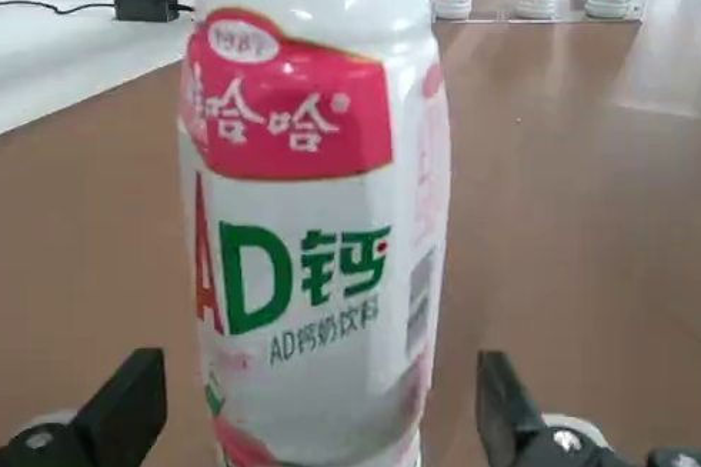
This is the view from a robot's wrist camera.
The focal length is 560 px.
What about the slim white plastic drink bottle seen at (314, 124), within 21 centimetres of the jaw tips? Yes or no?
Yes.
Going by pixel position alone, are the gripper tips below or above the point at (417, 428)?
Above.
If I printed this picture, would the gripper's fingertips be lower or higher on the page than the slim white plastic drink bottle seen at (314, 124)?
Lower.
